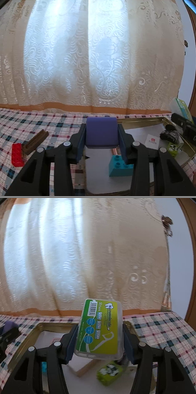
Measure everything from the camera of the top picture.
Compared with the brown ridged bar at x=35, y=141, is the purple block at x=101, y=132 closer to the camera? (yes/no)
yes
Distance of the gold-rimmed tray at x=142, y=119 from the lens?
27.2cm from the camera.
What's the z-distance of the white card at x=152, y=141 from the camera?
It's about 19.2cm away.
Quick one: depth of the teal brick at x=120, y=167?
Its depth is about 11.8cm.
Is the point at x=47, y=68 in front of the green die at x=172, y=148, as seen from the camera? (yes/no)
no
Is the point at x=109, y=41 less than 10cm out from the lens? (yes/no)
no
